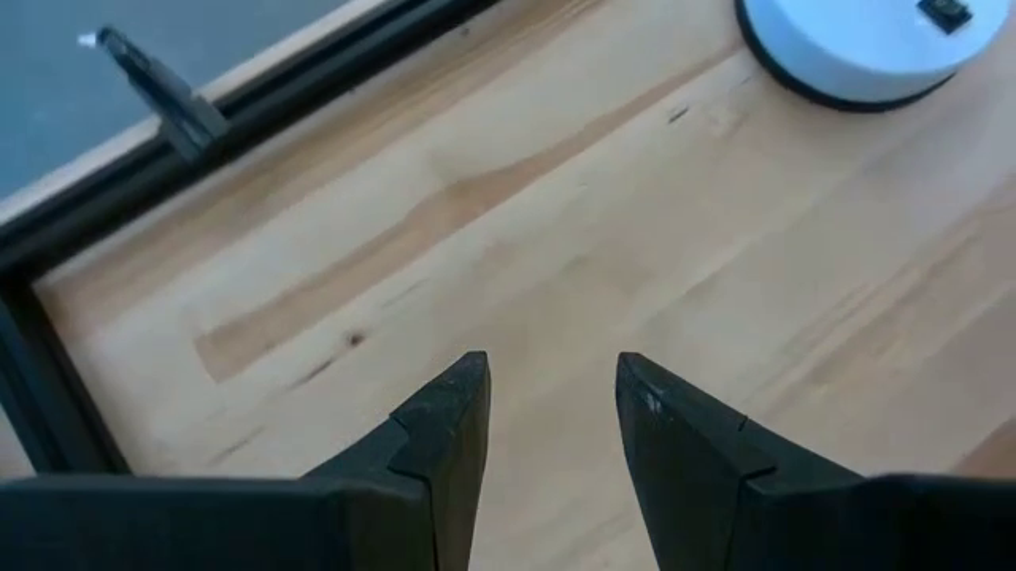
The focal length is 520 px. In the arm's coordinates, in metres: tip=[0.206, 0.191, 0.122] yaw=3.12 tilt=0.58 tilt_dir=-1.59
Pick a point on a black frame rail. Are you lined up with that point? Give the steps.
Black frame rail: pixel (69, 443)
Going straight down, the gripper lands at: (535, 397)
Error right in the picture ≈ -0.201 m
Error up in the picture ≈ -0.020 m
Picture right, in the arm's axes = (cos(yaw), sin(yaw)) = (cos(3.12), sin(3.12)) = (-1.000, 0.022)
Picture up, in the arm's axes = (-sin(yaw), cos(yaw)) = (-0.022, -1.000)
Move = error right * picture right + error up * picture up = -0.201 * (-1.000, 0.022) + (-0.020) * (-0.022, -1.000) = (0.201, 0.016) m
Target = tip + move = (0.206, 0.191) + (0.201, 0.016) = (0.407, 0.207) m
Length of the move = sqrt(0.201^2 + 0.016^2) = 0.202 m
Lined up (within 0.02 m)? 0.202 >= 0.02, so no
